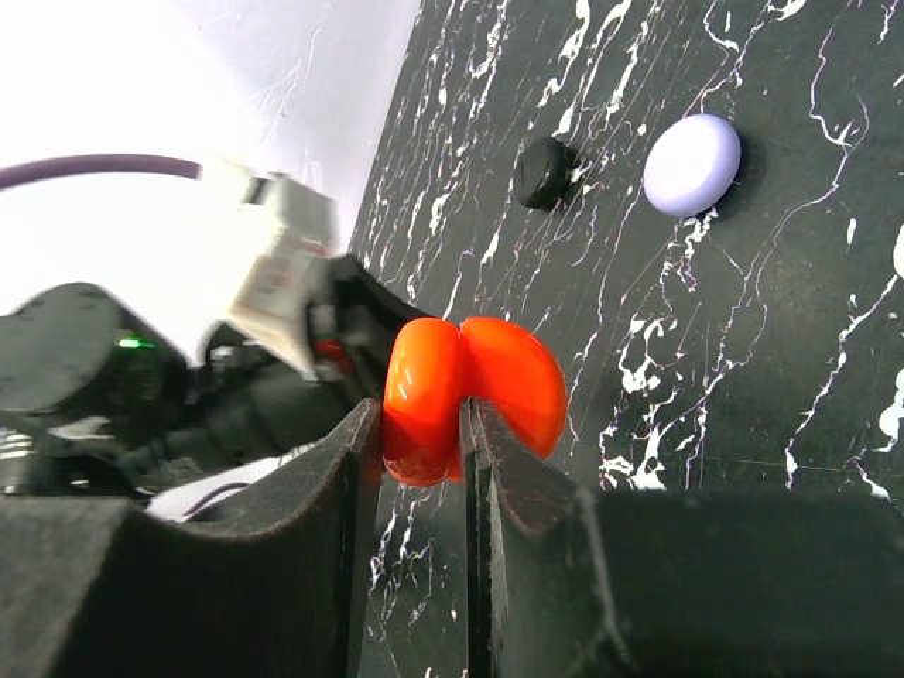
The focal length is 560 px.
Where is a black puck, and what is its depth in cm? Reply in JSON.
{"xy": [544, 168], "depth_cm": 36.7}
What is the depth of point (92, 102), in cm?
63.6
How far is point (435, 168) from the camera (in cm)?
57.2
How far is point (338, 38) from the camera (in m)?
0.711
